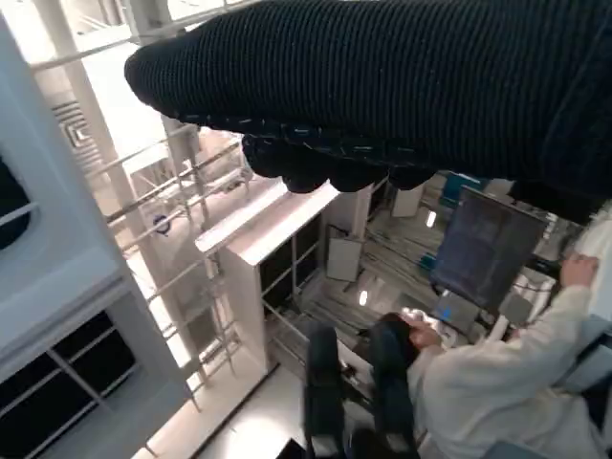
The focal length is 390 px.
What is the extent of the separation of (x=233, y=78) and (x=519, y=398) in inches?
43.16

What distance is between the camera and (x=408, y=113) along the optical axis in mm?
61

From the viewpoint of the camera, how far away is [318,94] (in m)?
0.065

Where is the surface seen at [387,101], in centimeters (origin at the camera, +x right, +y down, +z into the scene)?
(1.3, -2.0, 6.1)

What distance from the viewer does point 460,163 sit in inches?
2.43

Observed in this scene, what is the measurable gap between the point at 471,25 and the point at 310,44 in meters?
0.025

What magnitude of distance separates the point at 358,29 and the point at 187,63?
0.034m

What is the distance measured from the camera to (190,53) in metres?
0.074

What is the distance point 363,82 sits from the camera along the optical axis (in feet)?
0.203

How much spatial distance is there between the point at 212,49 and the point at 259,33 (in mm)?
10

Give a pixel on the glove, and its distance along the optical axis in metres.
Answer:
(403,86), 0.060 metres

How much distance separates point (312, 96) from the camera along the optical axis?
0.066 m

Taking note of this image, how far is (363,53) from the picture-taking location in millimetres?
61

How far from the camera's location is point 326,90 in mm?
65

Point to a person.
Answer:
(496,392)

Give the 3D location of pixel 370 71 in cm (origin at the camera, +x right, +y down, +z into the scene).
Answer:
(1.0, -2.5, 6.1)
